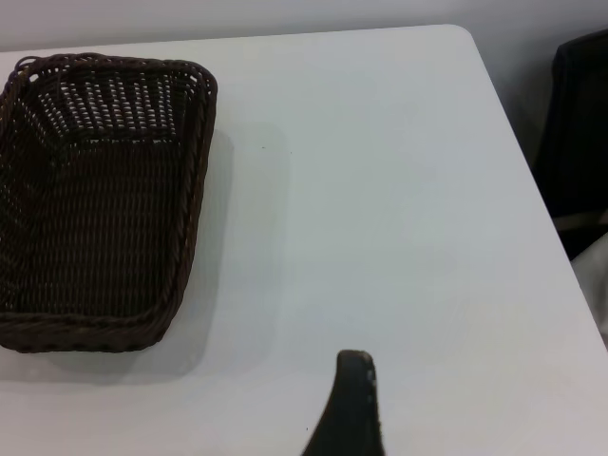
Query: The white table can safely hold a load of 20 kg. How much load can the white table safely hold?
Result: 20 kg
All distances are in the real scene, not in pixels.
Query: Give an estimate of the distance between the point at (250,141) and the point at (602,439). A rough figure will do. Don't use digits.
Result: Forty centimetres.
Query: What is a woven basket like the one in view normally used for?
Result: It is normally used for holding or carrying things such as bread, fruit or small household items.
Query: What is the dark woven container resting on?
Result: A white tabletop
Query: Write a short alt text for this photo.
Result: An empty dark woven basket sits at the left of a plain white tabletop.
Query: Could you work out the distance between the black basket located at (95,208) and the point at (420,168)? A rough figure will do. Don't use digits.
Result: Thirty-one centimetres.
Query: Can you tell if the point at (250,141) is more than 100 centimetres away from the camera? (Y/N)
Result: N.
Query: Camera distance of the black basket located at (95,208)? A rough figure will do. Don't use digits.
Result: Fifty-three centimetres.
